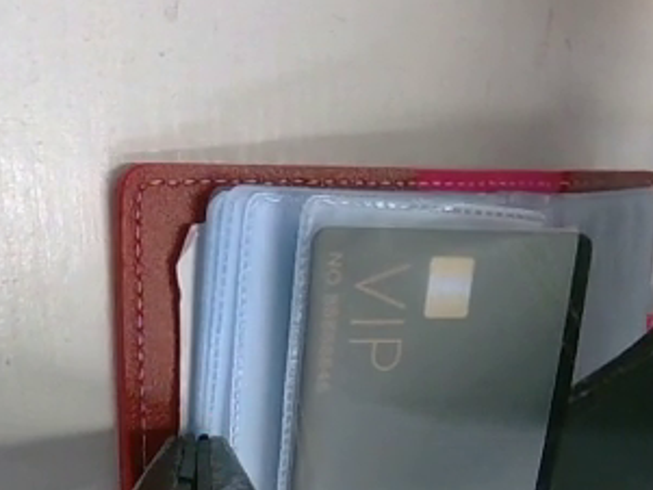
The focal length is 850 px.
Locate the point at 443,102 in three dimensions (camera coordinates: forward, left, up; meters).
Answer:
(0.197, -0.025, 0.030)

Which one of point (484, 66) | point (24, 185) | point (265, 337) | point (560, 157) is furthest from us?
point (560, 157)

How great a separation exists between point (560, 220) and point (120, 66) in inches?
3.65

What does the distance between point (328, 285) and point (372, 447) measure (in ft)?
0.103

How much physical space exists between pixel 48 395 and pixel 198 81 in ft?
0.194

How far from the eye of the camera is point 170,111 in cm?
14.5

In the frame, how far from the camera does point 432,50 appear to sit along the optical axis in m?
0.194

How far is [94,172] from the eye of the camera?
13.4 centimetres

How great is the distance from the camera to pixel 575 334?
0.165 metres

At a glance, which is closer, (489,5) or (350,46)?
(350,46)

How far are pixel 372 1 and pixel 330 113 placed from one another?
0.082ft

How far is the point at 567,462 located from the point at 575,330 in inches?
1.13

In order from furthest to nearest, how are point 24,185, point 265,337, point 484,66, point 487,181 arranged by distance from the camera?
point 484,66 → point 487,181 → point 265,337 → point 24,185

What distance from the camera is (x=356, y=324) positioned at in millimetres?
147

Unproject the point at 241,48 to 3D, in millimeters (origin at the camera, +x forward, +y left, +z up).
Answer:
(156, 15, 34)

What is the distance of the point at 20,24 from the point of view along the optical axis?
12.5 cm

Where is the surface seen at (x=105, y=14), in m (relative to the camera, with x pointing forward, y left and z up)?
(0.135, 0.035, 0.036)

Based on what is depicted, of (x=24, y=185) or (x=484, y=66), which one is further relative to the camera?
(x=484, y=66)

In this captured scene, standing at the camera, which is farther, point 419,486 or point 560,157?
point 560,157

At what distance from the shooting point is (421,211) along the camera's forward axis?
0.511 ft

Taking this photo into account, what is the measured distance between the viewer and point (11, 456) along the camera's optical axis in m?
0.125

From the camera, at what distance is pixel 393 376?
0.151 m

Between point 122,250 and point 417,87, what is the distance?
0.081m
